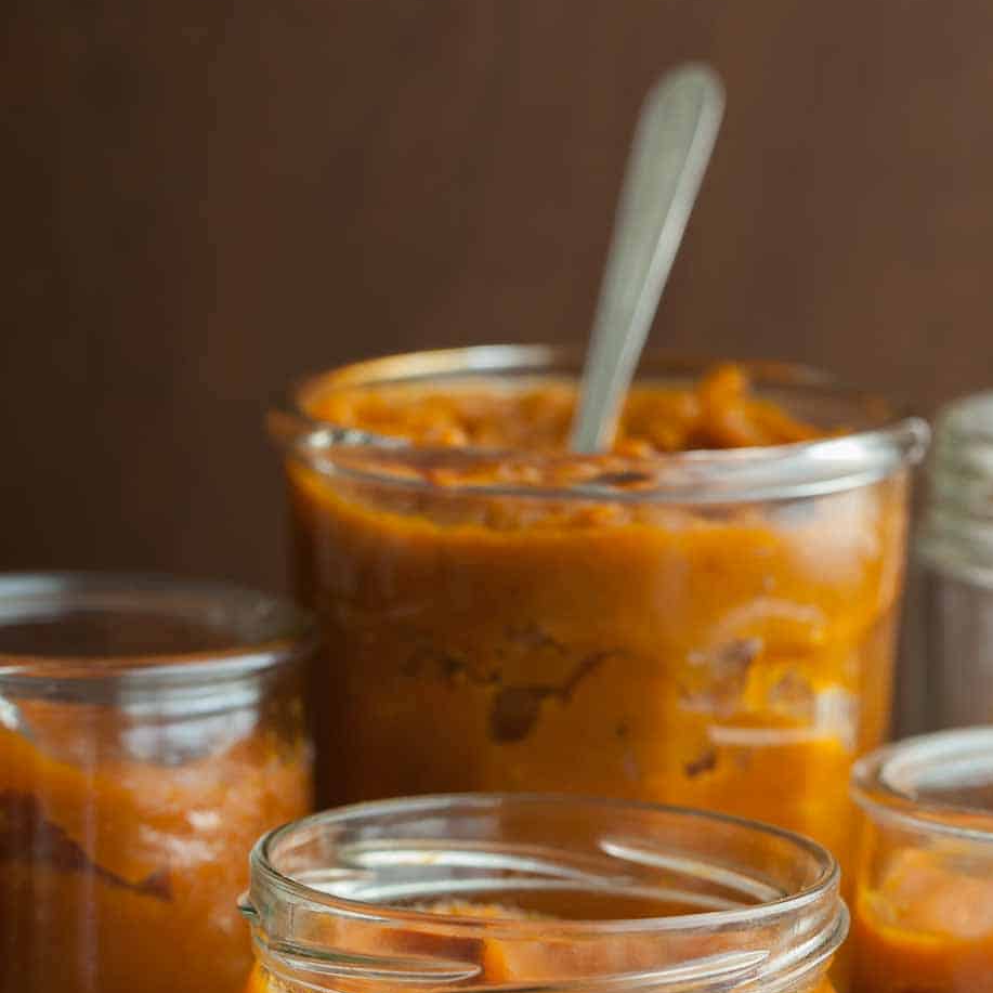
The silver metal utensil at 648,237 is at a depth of 0.634 m.
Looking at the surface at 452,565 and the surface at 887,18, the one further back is the surface at 887,18.
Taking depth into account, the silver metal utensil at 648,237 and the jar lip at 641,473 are 0.065 m apart.
